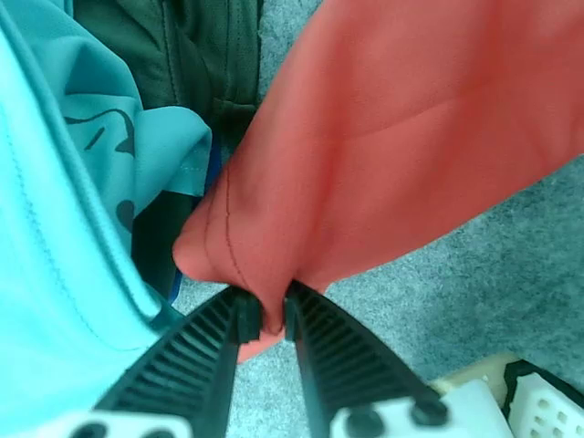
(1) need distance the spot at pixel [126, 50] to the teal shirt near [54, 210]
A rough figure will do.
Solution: about 9 cm
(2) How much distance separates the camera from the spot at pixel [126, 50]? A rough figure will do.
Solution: about 16 cm
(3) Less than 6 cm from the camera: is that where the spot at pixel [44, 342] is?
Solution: no
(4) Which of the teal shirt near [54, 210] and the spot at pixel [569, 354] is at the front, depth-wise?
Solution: the teal shirt near [54, 210]
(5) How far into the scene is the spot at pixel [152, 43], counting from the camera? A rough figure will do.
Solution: about 16 cm
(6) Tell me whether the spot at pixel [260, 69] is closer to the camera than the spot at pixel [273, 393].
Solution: yes
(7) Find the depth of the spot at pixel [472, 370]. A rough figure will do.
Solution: about 22 cm
